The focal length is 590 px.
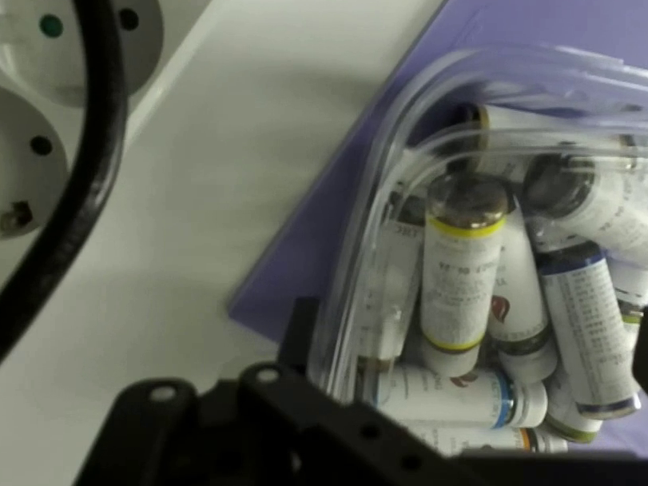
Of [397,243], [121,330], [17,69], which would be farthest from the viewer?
[121,330]

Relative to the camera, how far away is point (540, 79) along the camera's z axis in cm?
20.8

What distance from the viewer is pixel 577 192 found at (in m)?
0.17

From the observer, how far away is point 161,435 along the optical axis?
0.322 ft

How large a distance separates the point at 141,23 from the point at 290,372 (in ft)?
0.32

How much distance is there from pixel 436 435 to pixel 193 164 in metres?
0.13

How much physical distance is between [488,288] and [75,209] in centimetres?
12.9

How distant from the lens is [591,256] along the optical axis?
0.660 ft

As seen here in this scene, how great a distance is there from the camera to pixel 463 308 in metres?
0.19

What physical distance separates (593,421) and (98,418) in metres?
0.19

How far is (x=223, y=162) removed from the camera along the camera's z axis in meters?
0.20

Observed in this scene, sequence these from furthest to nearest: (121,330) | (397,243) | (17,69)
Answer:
(121,330) → (397,243) → (17,69)

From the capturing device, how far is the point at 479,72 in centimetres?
20.2

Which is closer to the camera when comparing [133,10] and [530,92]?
[133,10]

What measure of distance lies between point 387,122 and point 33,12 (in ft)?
0.34

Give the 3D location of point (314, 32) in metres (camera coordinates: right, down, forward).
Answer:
(-0.003, -0.069, 0.195)

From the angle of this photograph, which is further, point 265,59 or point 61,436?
point 61,436

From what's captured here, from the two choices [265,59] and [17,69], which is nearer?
[17,69]

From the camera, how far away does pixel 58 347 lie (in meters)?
0.21

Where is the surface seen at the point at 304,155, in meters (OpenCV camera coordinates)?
(-0.006, -0.030, 0.207)

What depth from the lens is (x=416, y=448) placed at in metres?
0.09

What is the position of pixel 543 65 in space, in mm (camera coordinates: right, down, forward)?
(79, -64, 207)

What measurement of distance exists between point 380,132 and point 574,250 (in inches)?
3.17
